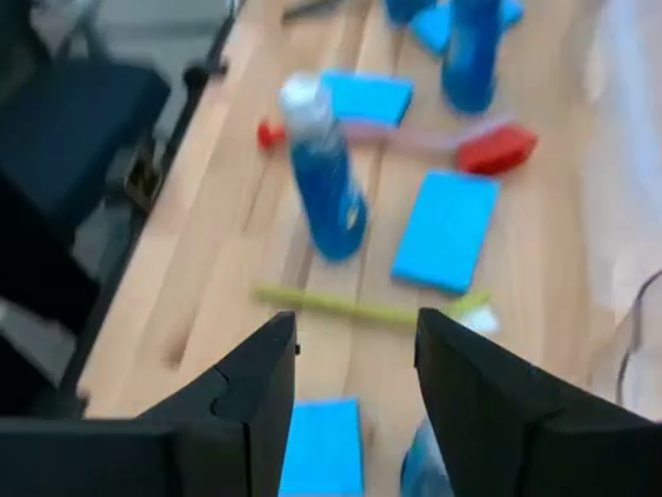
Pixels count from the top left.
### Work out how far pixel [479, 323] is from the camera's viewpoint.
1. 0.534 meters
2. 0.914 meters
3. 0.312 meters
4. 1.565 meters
3

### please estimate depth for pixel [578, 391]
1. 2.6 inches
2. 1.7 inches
1

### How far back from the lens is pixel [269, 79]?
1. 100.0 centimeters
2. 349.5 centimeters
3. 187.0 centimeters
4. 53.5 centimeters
4

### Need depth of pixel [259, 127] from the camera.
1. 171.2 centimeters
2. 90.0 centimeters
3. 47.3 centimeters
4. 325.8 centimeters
3

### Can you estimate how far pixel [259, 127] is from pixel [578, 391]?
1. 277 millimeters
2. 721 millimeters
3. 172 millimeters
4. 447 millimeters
4

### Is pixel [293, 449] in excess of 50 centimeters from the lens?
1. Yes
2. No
2

